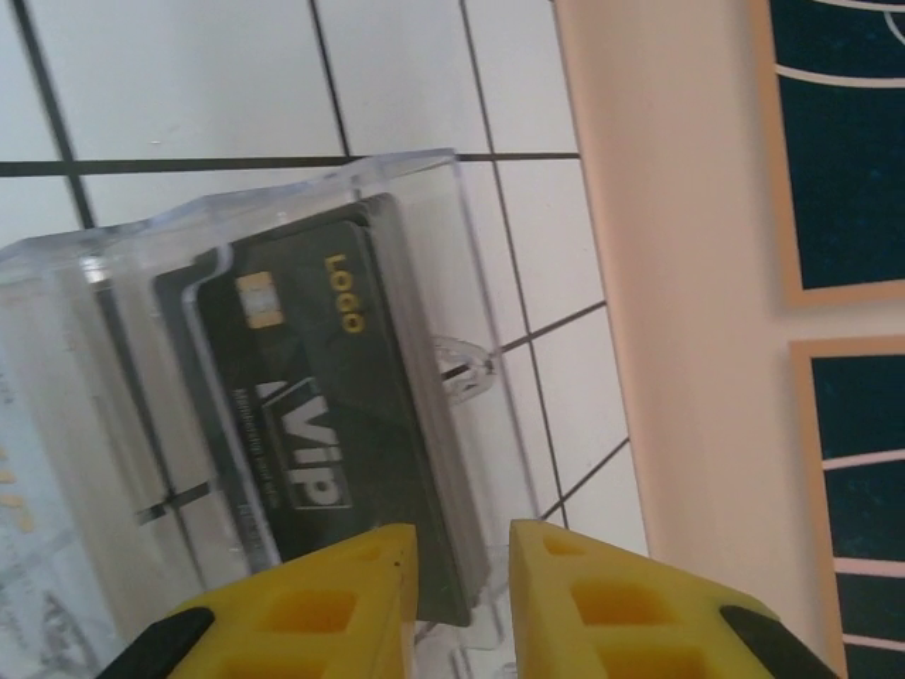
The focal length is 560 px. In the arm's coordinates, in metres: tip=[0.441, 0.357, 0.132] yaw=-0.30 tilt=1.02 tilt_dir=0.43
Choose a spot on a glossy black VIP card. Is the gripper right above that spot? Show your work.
Glossy black VIP card: pixel (280, 314)
Spot straight below the gripper: (333, 529)
Error right in the picture ≈ -0.016 m
Error up in the picture ≈ 0.042 m
Picture right, in the arm's axes = (cos(yaw), sin(yaw)) = (cos(-0.30), sin(-0.30)) = (0.955, -0.296)
Picture up, in the arm's axes = (-sin(yaw), cos(yaw)) = (0.296, 0.955)
Move = error right × picture right + error up × picture up = -0.016 × (0.955, -0.296) + 0.042 × (0.296, 0.955) = (-0.003, 0.045) m
Target = tip + move = (0.441, 0.357) + (-0.003, 0.045) = (0.438, 0.402) m
Length of the move = √((-0.003)² + 0.045²) = 0.045 m
Lined up (within 0.02 m)? 0.045 ≥ 0.02, so no
